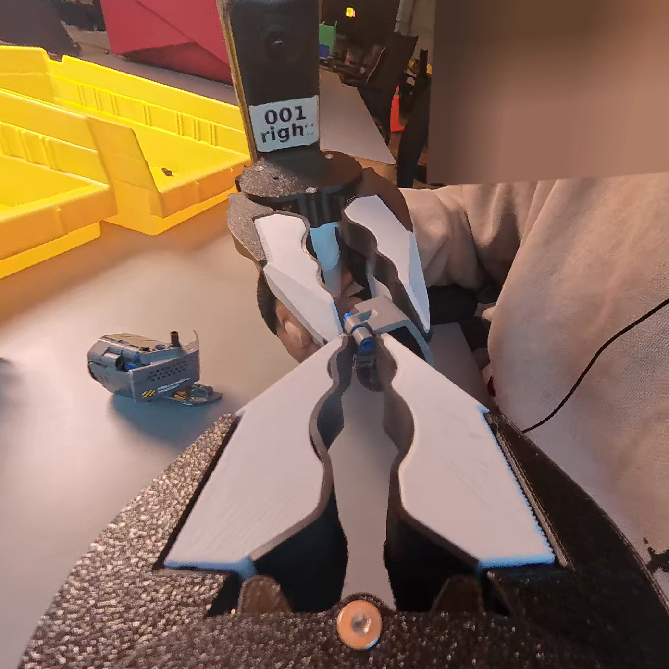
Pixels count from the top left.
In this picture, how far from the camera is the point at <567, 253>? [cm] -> That's 23.0 cm.
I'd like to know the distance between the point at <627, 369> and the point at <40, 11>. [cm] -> Best guess: 122.3 cm.
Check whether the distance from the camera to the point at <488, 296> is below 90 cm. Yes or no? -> Yes
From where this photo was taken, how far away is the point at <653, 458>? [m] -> The depth is 0.155 m.
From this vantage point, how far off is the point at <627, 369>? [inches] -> The depth is 6.9 in.
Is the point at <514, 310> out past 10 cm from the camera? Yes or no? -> Yes
